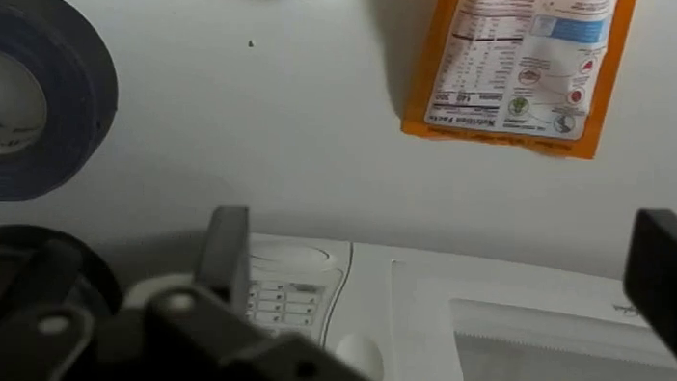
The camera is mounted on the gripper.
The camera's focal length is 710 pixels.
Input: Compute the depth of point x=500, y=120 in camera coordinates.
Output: roughly 0.515 metres
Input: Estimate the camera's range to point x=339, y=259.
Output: roughly 0.532 metres
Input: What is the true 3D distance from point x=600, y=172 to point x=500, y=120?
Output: roughly 0.096 metres
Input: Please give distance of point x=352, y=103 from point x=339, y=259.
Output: roughly 0.117 metres
